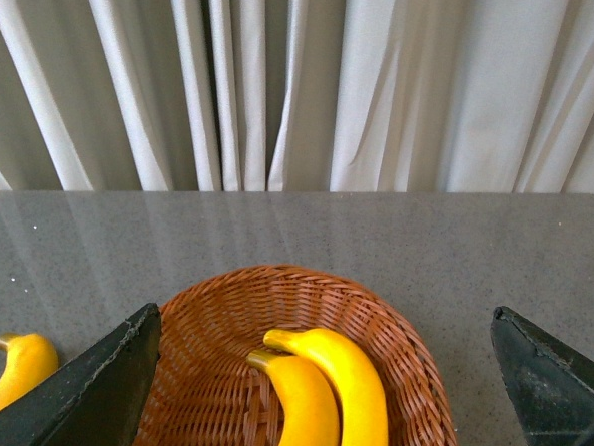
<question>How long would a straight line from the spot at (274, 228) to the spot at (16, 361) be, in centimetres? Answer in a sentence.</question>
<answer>The vector from the spot at (274, 228) to the spot at (16, 361) has a length of 32.7cm.</answer>
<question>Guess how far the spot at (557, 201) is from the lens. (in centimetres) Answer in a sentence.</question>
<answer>The spot at (557, 201) appears at a camera distance of 61.0cm.</answer>
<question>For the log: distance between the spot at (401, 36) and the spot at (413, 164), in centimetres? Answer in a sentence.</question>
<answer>From the spot at (401, 36) to the spot at (413, 164) it is 19.5cm.</answer>
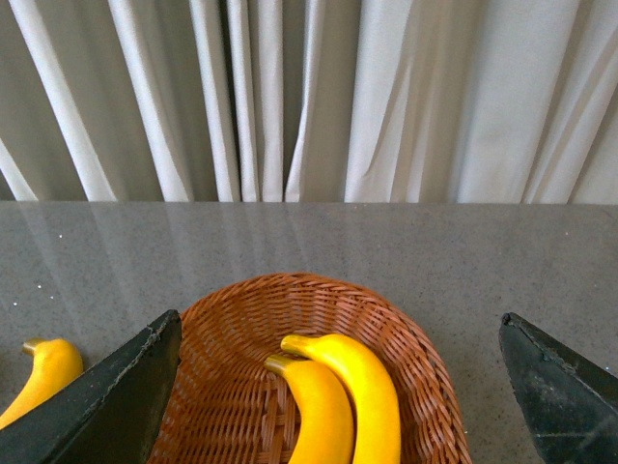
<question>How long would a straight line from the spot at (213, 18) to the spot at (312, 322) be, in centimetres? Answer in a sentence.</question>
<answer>The vector from the spot at (213, 18) to the spot at (312, 322) has a length of 40.9cm.</answer>
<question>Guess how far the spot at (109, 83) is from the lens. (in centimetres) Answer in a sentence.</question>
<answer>The spot at (109, 83) appears at a camera distance of 58.7cm.</answer>
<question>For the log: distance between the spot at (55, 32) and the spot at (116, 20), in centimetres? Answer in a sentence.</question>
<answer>From the spot at (55, 32) to the spot at (116, 20) it is 9.1cm.</answer>
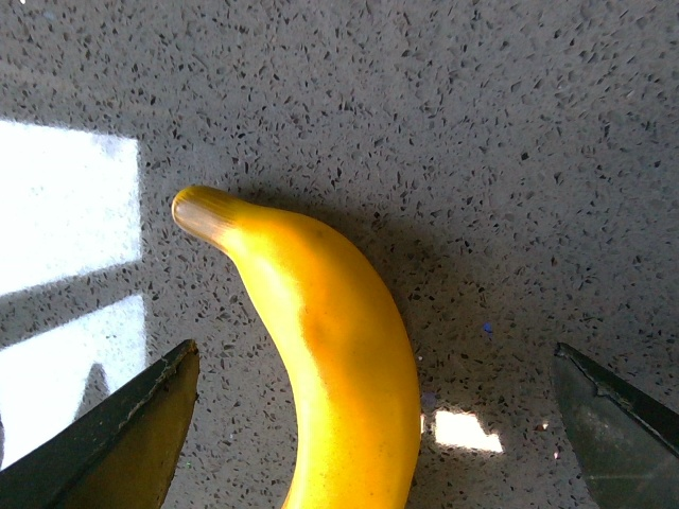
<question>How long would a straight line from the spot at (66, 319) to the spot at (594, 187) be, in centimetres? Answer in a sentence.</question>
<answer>The vector from the spot at (66, 319) to the spot at (594, 187) has a length of 20.2cm.</answer>
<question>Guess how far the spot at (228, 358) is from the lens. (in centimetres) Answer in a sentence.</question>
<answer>The spot at (228, 358) appears at a camera distance of 16.3cm.</answer>
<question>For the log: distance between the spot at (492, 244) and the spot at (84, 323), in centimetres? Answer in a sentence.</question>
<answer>From the spot at (492, 244) to the spot at (84, 323) it is 16.1cm.</answer>
